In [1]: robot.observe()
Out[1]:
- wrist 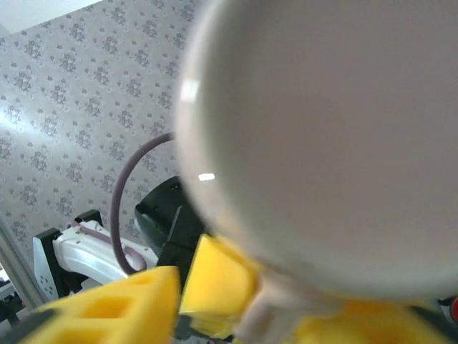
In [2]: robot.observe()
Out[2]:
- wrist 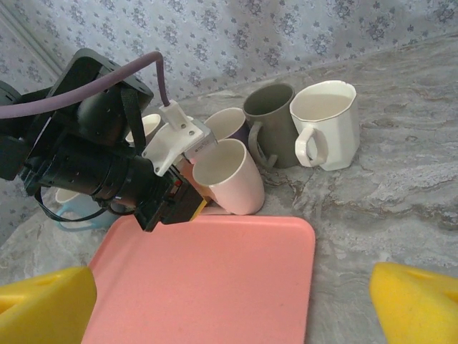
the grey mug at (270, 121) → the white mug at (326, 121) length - 3.2 inches
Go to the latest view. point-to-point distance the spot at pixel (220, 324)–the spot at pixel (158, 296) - 4.3 inches
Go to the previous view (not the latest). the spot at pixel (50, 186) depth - 26.8 inches
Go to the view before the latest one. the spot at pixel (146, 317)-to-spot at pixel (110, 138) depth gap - 25.7 inches
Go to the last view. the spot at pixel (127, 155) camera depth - 11.1 inches
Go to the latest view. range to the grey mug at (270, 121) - 15.5 inches
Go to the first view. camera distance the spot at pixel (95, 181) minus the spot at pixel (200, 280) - 23.2 inches
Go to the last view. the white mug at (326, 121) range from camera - 13.3 inches
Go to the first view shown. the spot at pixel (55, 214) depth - 26.7 inches
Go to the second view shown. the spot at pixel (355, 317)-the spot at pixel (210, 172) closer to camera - the spot at pixel (355, 317)
